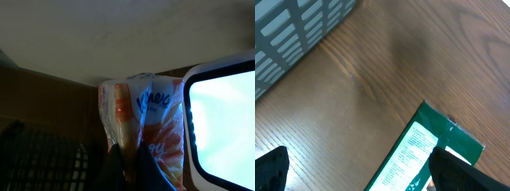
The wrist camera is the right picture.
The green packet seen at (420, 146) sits 9 in from the gripper's fingertips.
